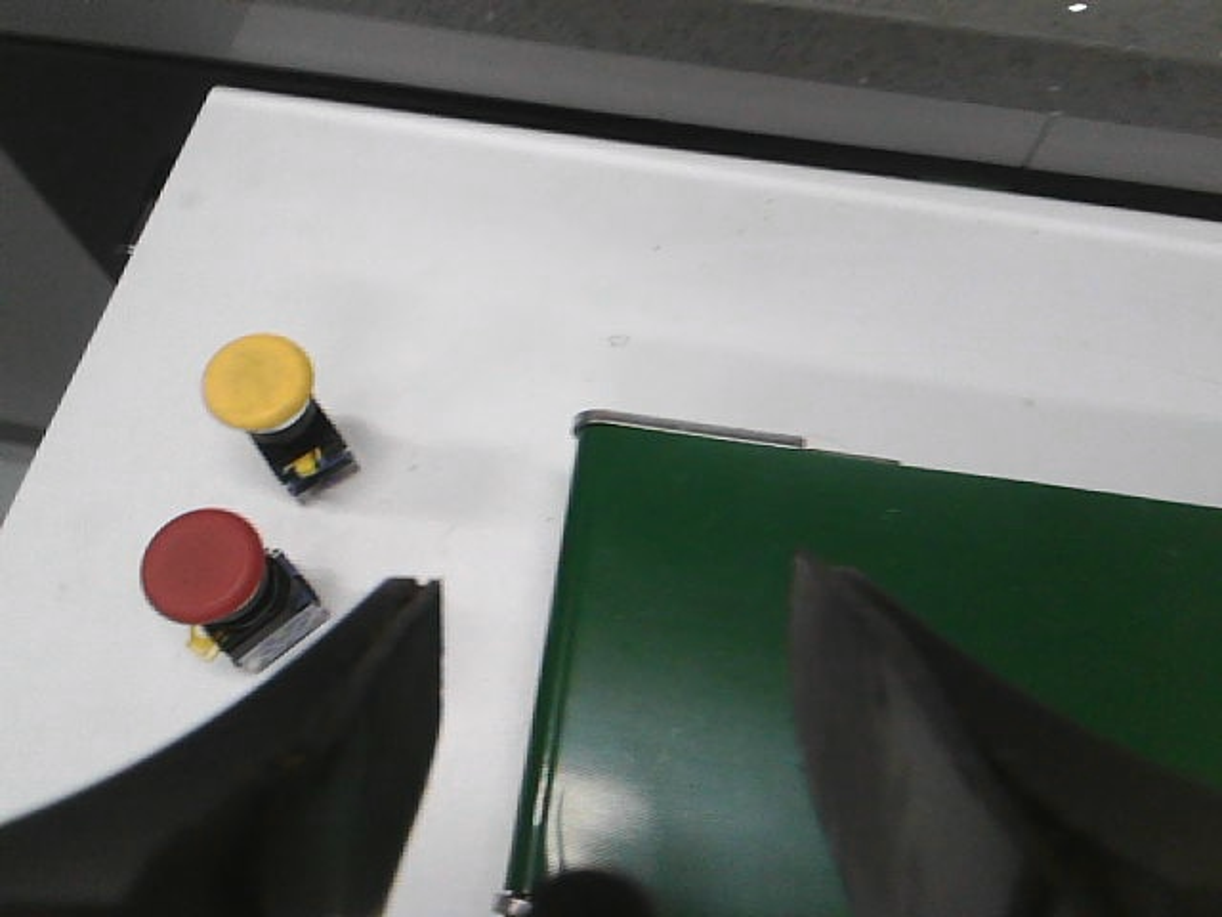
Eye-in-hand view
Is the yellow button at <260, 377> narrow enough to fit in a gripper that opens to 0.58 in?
no
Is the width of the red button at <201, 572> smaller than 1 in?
no
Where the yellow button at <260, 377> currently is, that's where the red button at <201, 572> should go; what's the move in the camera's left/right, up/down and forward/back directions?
right: 0.3 in, then up: 2.5 in, then forward: 1.2 in
